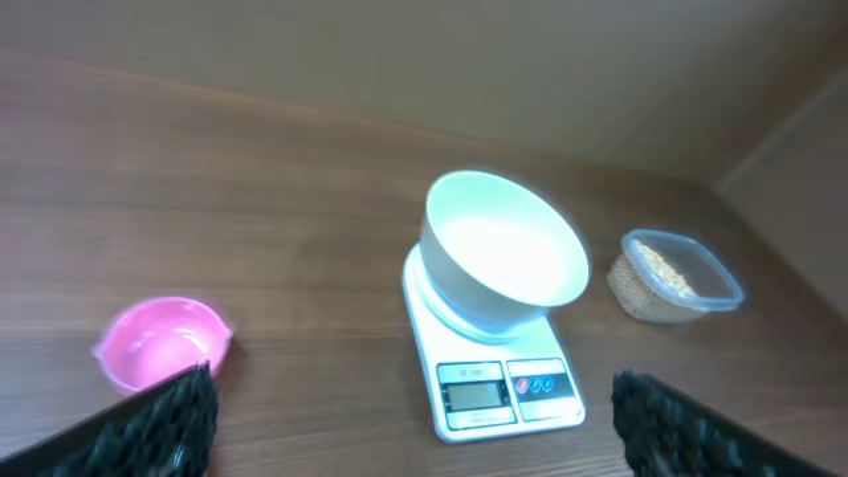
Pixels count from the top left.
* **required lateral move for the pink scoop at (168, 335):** left
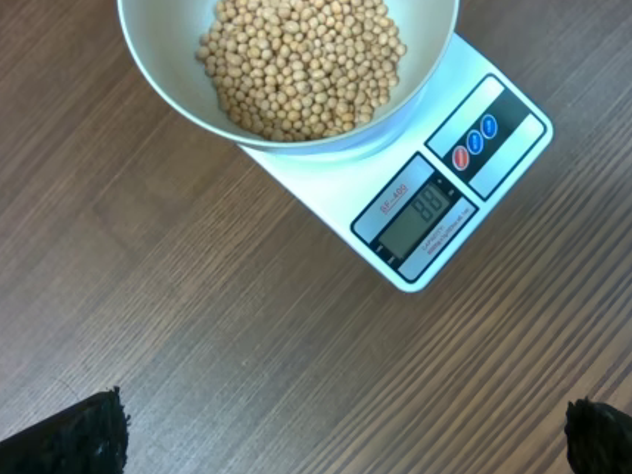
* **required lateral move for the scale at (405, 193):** right
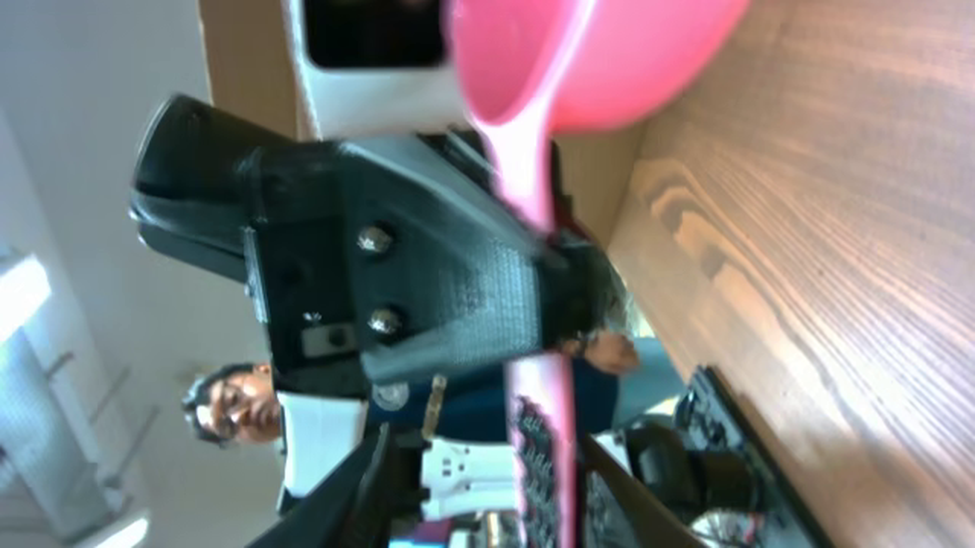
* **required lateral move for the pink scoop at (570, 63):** right
